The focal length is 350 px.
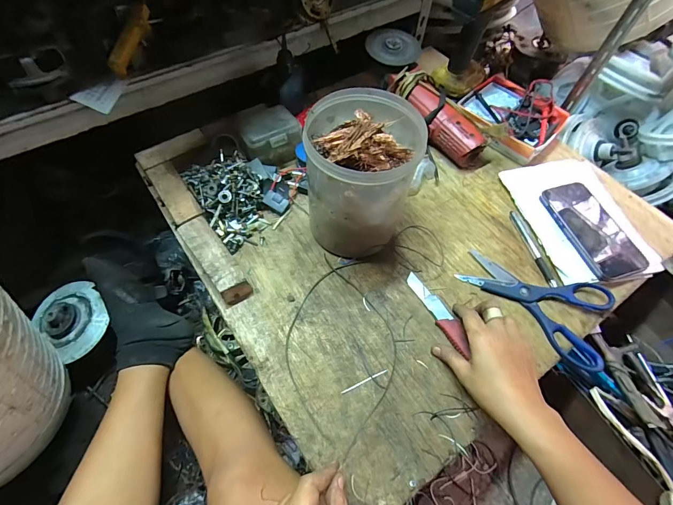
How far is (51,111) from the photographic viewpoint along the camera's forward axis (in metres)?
0.50

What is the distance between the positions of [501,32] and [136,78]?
2.835ft

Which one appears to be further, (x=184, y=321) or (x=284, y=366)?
(x=184, y=321)

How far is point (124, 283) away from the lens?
0.59 m

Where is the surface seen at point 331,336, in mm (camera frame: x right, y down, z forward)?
(-6, 108, 450)

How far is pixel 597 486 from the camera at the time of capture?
0.982 feet

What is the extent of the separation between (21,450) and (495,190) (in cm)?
79.2

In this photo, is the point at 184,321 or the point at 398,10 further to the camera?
the point at 398,10

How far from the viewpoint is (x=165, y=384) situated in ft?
1.86

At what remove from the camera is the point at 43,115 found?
50.3cm

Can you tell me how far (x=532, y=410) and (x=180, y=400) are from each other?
48.3 centimetres

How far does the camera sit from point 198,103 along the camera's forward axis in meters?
0.73

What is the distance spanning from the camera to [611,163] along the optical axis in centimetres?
72.9

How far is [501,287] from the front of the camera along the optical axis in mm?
481

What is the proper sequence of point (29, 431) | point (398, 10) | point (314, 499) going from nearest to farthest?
1. point (314, 499)
2. point (29, 431)
3. point (398, 10)

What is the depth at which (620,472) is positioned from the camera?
594 millimetres

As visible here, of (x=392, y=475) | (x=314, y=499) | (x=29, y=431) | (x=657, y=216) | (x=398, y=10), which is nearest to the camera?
(x=314, y=499)

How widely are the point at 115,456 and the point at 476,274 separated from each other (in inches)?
21.07

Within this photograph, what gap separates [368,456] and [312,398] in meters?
0.09

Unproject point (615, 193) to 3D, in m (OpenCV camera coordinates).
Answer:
(0.462, -0.098, 0.582)

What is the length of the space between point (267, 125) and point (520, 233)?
423 mm

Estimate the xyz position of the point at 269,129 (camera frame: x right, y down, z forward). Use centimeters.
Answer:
(-10.4, -19.1, 54.6)

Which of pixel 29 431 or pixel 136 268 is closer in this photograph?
pixel 29 431
